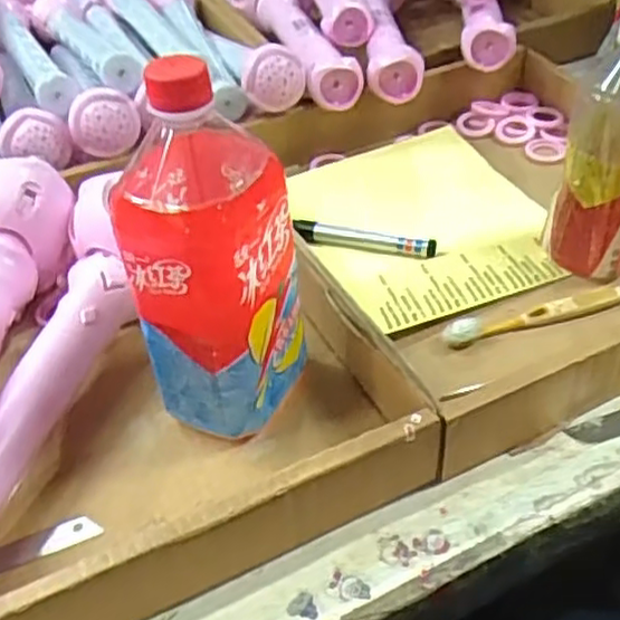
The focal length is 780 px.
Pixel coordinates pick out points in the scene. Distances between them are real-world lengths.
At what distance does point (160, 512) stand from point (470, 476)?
18.1cm

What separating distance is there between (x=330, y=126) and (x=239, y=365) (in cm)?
33.9

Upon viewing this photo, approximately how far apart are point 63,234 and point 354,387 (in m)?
0.226

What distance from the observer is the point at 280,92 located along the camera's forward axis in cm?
66.7

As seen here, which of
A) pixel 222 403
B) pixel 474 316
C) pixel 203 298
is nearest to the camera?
pixel 203 298

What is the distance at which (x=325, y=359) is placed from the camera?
1.794 ft

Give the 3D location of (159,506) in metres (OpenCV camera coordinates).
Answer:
(-0.086, 0.112, 0.449)

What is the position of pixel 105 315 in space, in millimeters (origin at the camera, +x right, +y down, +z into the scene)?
(-129, 4, 499)

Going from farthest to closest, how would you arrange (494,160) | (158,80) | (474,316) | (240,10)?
(240,10) → (494,160) → (474,316) → (158,80)

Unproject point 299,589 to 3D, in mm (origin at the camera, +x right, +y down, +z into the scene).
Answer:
(-5, 147, 408)

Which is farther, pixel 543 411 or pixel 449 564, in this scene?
pixel 543 411

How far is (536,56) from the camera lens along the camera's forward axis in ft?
2.581

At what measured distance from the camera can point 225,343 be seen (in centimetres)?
42.1

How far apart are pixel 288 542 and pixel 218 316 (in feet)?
0.423

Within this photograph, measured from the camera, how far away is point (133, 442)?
1.606 ft

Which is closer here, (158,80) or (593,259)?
(158,80)

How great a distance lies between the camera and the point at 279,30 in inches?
32.27

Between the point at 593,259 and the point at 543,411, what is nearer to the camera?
the point at 543,411

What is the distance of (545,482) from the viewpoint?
1.476 ft

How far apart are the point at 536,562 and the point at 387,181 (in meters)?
0.348

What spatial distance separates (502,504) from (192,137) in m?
0.270

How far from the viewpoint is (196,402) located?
18.08 inches

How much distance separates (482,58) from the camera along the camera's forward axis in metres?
0.732
